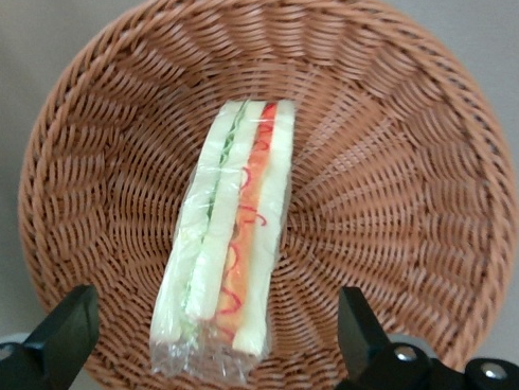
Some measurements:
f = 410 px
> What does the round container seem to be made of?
It seems to be made of woven wicker.
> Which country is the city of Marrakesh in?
Morocco
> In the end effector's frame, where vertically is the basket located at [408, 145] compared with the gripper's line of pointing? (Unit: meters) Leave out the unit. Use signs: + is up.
+0.045
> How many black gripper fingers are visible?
Two
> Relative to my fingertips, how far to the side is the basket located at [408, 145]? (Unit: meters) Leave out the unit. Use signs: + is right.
+0.114
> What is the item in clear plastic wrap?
It is a packaged sandwich, possibly a toy one.
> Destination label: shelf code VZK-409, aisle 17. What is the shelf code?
The shelf code is VZK-409.
